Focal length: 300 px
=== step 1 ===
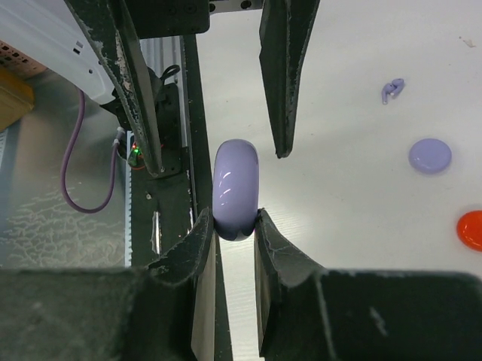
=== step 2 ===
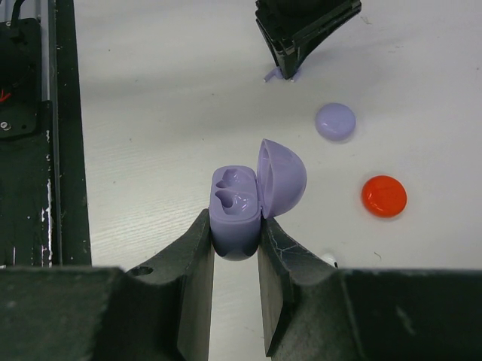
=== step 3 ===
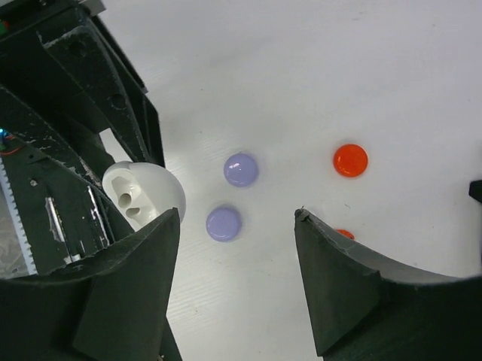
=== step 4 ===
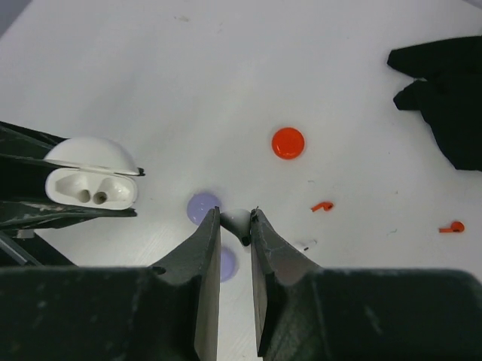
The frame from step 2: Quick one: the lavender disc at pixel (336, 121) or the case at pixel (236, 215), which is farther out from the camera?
the lavender disc
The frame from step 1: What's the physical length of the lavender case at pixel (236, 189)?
close to 45mm
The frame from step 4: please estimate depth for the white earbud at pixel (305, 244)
The depth is 427mm.
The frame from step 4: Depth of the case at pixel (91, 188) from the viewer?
164mm, roughly.
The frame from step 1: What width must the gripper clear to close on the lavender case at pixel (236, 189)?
It measures about 19mm.
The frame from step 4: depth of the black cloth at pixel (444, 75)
Depth: 415mm.
